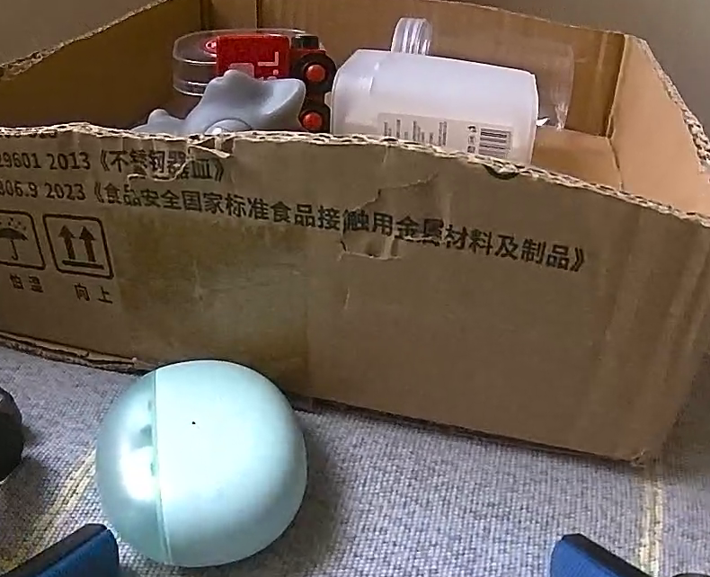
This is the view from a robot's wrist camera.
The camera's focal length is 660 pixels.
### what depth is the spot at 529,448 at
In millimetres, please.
179 millimetres

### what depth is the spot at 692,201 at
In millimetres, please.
164 millimetres

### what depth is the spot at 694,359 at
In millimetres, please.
148 millimetres

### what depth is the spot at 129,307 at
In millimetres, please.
187 millimetres

